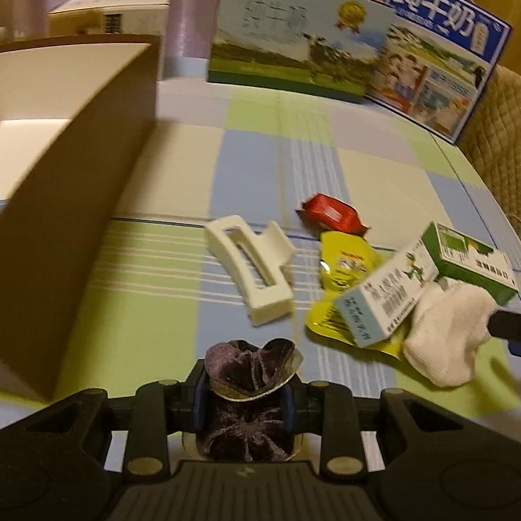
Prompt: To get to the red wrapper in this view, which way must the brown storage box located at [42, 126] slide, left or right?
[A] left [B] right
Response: [B] right

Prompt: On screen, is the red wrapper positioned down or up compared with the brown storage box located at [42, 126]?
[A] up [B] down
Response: [B] down

